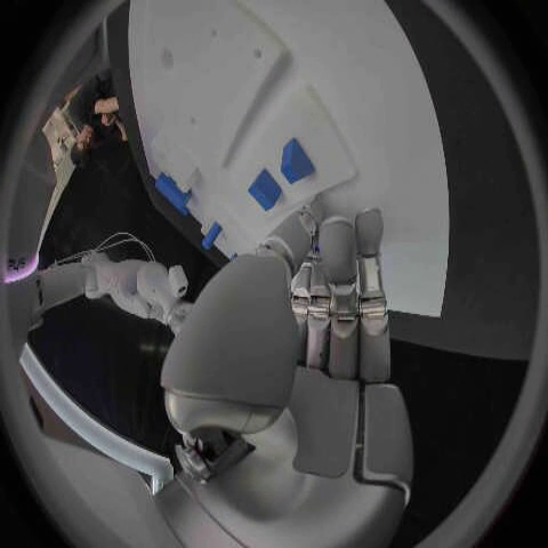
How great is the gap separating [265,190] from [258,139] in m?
0.03

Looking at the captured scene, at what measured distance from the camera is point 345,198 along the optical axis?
0.333ft

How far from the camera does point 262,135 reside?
88 millimetres

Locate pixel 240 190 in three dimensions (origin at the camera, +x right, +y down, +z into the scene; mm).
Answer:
(-38, -71, 152)

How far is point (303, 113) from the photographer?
6.5 centimetres

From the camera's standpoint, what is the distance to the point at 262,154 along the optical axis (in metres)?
0.10

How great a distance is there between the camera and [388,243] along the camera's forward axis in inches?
4.24

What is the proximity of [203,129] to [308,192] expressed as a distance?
0.324 feet

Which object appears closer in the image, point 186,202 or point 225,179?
point 225,179

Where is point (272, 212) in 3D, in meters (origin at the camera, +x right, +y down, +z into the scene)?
(-0.005, -0.049, 0.150)

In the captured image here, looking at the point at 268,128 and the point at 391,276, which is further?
the point at 391,276

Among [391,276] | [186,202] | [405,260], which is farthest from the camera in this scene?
[186,202]

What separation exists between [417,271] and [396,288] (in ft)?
0.12

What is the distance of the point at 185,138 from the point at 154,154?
8.6 cm

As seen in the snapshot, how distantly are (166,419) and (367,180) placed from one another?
1.85m

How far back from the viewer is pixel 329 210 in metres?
0.12

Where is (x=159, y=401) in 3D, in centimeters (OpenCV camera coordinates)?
(-107.4, 92.1, 100.9)

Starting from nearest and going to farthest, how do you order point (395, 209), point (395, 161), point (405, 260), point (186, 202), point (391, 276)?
point (395, 161) → point (395, 209) → point (405, 260) → point (391, 276) → point (186, 202)

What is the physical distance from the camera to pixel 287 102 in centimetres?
6.4

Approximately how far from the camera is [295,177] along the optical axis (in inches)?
3.12

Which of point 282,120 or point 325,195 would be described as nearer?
point 282,120

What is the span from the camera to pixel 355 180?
87 mm

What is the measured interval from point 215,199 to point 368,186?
0.19 meters
